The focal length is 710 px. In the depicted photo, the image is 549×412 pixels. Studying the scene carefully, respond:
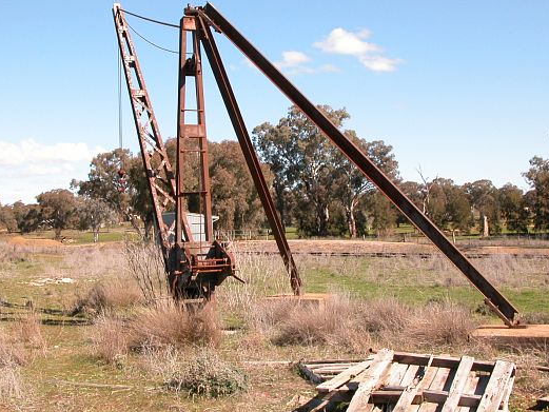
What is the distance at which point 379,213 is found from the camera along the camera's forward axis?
7514 cm

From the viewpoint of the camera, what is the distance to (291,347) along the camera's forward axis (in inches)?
475

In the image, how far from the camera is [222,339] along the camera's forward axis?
1230 centimetres

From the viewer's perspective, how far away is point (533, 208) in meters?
69.4

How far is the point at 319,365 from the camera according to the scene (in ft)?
33.0

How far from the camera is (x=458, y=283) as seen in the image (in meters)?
21.9

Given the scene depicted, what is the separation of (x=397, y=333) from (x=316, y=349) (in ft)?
4.87

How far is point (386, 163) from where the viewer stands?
78491 mm

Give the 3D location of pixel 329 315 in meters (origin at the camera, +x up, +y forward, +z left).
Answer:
(-1.95, 12.66, -0.97)

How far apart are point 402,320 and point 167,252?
5265 millimetres

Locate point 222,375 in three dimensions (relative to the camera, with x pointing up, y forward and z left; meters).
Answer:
(-2.19, 9.19, 0.67)

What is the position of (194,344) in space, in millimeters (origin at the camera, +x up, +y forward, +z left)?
(-2316, 11932, 1346)

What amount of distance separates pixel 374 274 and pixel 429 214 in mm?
42185

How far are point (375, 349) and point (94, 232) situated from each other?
237ft

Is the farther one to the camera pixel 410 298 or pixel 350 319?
pixel 410 298

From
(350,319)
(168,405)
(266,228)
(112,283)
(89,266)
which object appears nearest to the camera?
(168,405)

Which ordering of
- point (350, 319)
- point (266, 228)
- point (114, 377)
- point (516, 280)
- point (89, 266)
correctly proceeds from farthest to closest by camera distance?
point (266, 228), point (89, 266), point (516, 280), point (350, 319), point (114, 377)

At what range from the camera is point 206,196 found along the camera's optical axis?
564 inches

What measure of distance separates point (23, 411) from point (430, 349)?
6072 mm

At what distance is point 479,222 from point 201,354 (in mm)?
74240

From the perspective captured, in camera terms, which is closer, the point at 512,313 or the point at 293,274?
the point at 512,313

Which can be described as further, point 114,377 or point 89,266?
point 89,266

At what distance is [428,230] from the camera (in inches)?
445
